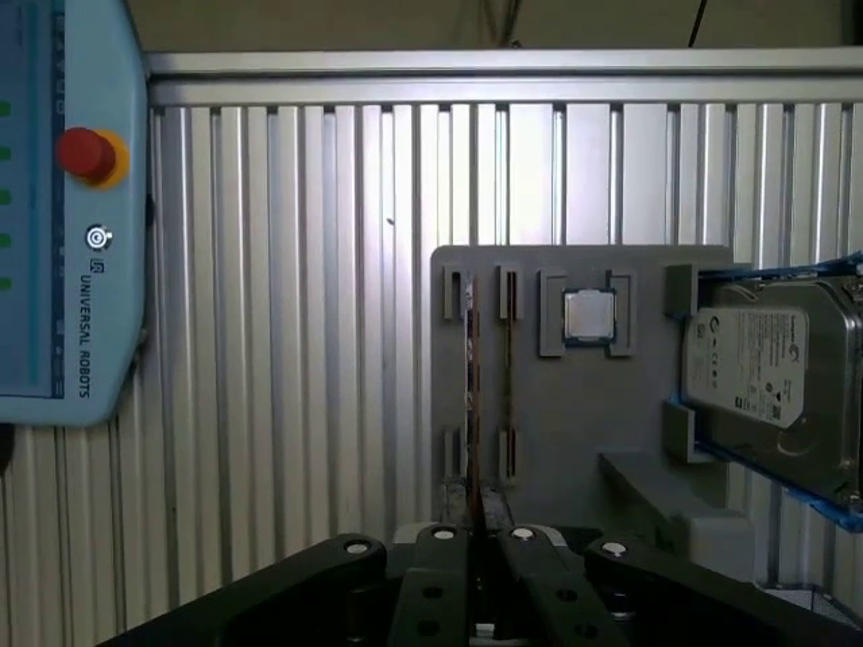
More than 2 cm wide: is that true of the square silver processor chip at 588,309? Return a boolean.
True
Estimate the camera's range to the square silver processor chip at 588,309. (Unit: cm)
35.3
